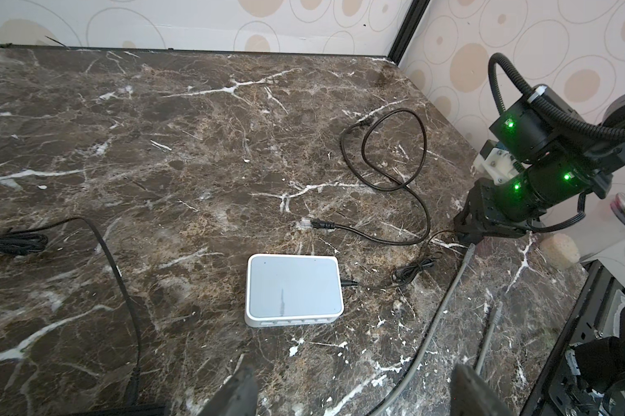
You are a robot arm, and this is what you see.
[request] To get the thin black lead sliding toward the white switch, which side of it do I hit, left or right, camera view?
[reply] right
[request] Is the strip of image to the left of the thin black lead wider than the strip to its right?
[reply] yes
